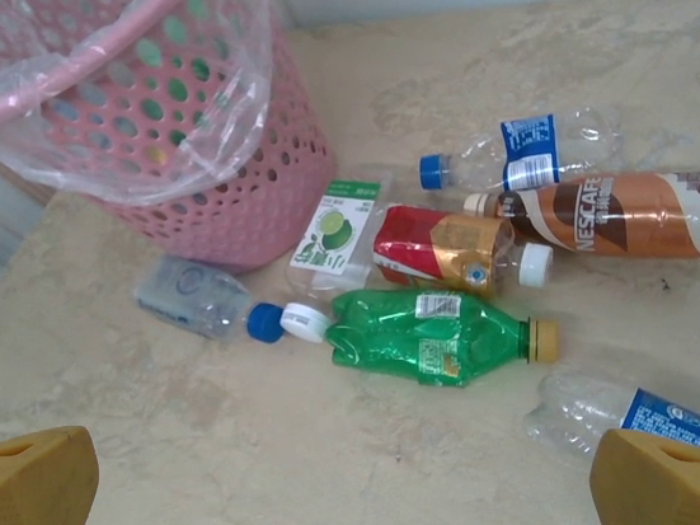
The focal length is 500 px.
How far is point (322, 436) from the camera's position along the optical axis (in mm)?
378

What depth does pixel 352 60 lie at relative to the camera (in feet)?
2.006

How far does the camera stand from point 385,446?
357 mm

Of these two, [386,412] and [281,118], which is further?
[281,118]

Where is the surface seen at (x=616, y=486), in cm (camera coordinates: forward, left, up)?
(8.6, -4.6, -3.9)

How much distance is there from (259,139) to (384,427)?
0.742 feet

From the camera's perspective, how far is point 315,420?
387 millimetres

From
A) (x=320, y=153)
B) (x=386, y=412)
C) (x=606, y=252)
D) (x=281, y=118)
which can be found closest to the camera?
(x=606, y=252)

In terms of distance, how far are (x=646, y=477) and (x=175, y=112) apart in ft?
1.042

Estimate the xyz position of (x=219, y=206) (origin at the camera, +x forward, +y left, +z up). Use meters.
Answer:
(0.399, 0.105, 0.045)

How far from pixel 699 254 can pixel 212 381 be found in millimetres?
379

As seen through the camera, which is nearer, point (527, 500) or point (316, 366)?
point (527, 500)

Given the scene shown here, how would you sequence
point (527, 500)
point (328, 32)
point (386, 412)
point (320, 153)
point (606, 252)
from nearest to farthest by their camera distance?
point (527, 500) → point (606, 252) → point (386, 412) → point (320, 153) → point (328, 32)

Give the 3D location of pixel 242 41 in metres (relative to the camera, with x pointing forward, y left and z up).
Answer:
(0.318, 0.069, 0.141)

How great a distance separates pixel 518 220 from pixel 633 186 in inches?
3.05

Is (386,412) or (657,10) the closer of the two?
(386,412)

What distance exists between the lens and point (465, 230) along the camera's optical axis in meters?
0.358

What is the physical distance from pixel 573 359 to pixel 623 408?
0.256 feet

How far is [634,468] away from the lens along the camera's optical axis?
0.081 m

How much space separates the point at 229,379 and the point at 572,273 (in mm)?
293

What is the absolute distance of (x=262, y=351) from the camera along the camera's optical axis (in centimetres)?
43.7

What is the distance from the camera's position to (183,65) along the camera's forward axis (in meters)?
0.300

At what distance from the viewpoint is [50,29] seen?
0.437 meters
